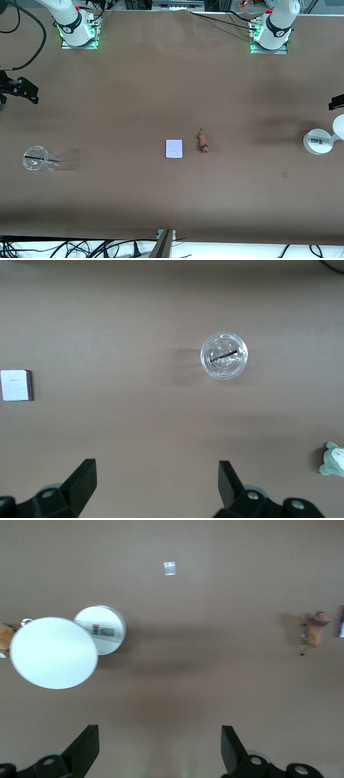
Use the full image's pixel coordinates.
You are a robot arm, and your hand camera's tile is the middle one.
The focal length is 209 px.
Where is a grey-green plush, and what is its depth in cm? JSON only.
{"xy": [332, 459], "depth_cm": 54.6}
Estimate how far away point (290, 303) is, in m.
0.558
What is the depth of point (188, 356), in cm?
57.4
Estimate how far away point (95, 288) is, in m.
0.560
